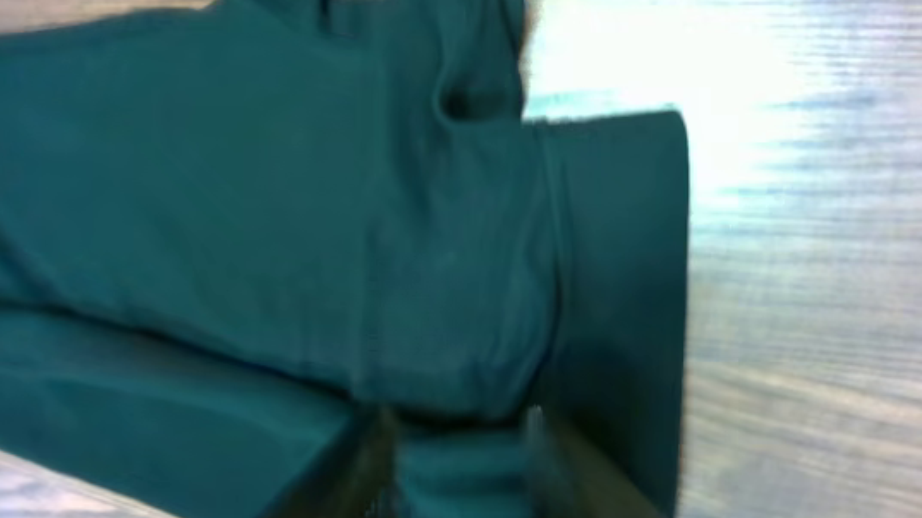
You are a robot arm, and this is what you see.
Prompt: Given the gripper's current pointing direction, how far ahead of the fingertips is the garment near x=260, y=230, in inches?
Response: 8.6in

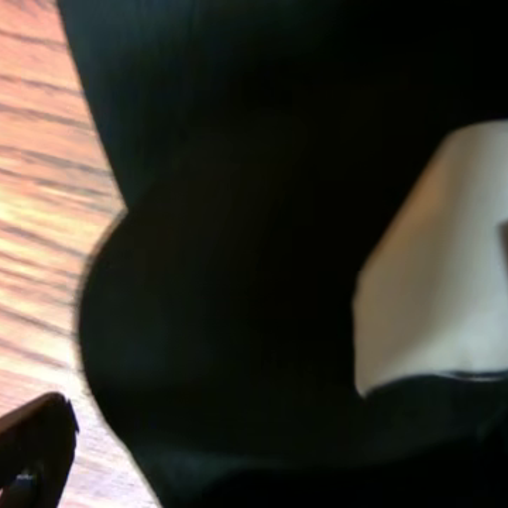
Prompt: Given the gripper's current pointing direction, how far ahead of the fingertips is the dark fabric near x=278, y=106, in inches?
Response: 1.3in

